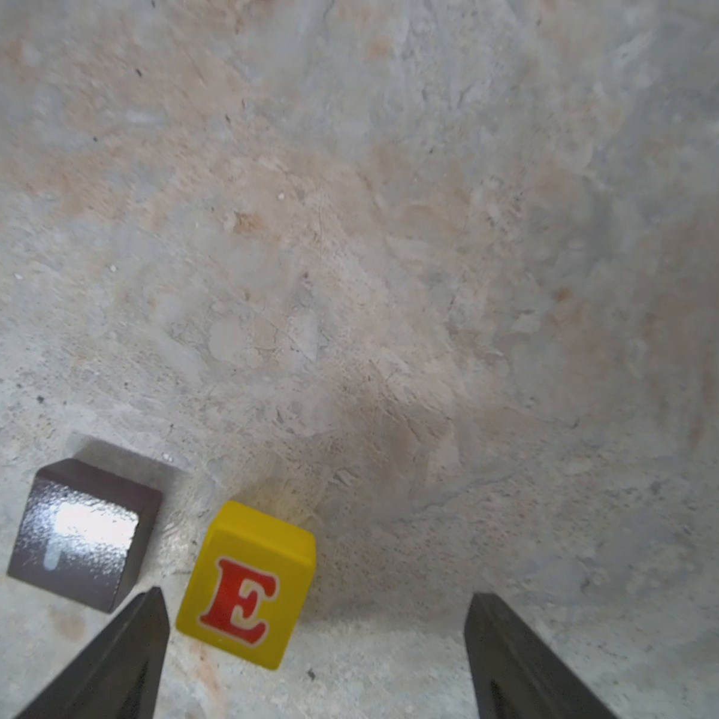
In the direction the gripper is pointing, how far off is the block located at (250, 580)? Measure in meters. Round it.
around 0.01m

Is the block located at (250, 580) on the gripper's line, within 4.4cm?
yes

